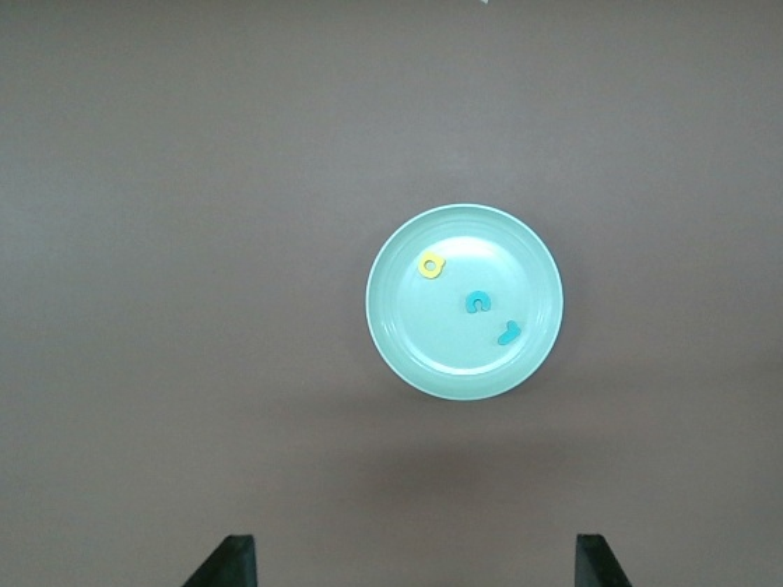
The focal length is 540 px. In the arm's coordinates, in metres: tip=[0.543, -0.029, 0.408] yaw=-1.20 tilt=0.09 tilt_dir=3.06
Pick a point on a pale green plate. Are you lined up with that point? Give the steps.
Pale green plate: at (407, 351)
Where the gripper would land: (456, 337)
Gap right in the image ≈ -0.050 m
Gap up in the image ≈ -0.014 m
Image right, in the arm's axes = (cos(yaw), sin(yaw)) = (cos(-1.20), sin(-1.20)) = (0.362, -0.932)
Image up, in the arm's axes = (-sin(yaw), cos(yaw)) = (0.932, 0.362)
Move = gap right × image right + gap up × image up = -0.050 × (0.362, -0.932) + (-0.014) × (0.932, 0.362) = (-0.031, 0.042) m
Goal = tip + move = (0.543, -0.029) + (-0.031, 0.042) = (0.512, 0.013) m
Length of the move = √((-0.031)² + 0.042²) = 0.052 m
Lined up (within 0.02 m)? 0.052 ≥ 0.02, so no
